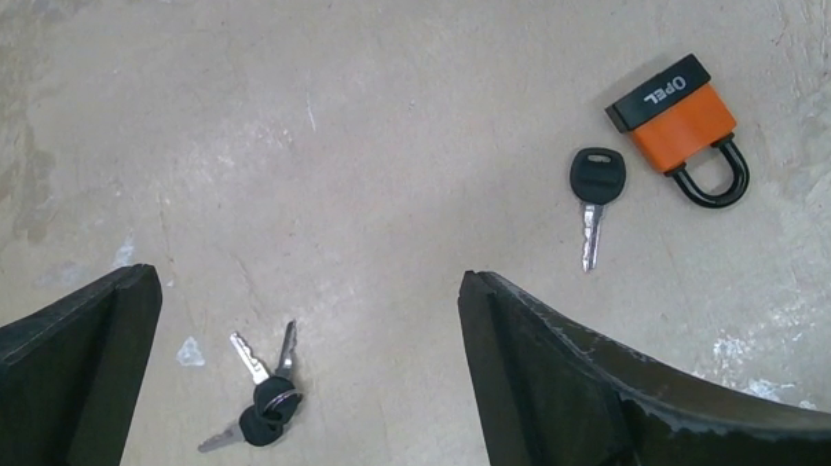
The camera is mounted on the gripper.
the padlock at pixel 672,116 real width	43 mm.
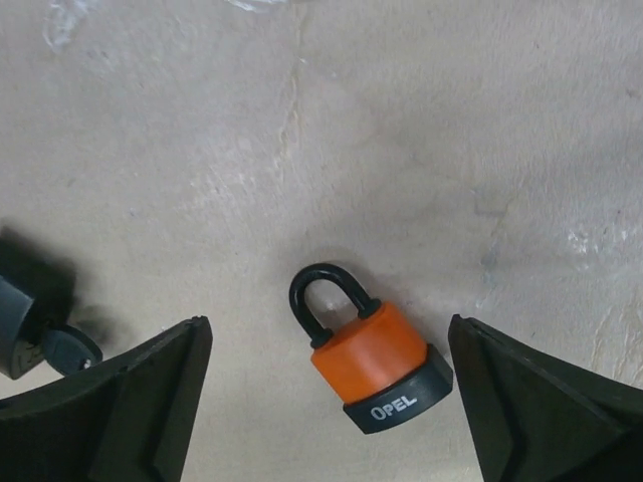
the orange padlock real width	41 mm.
